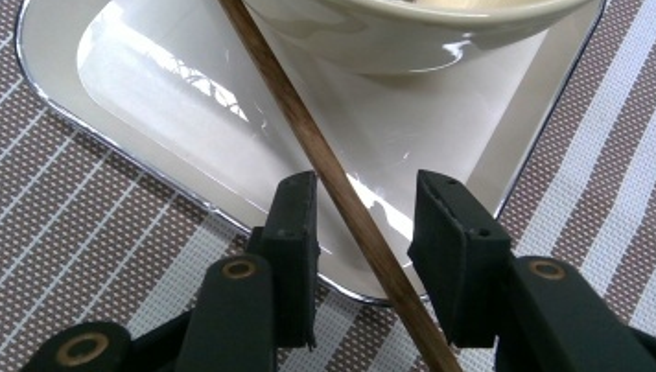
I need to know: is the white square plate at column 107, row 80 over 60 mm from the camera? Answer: yep
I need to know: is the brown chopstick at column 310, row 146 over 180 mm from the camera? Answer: nope
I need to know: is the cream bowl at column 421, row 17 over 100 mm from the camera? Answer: nope
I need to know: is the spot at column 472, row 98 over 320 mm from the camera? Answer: nope
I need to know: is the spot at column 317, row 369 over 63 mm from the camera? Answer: yep
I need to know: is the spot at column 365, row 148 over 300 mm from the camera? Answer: nope
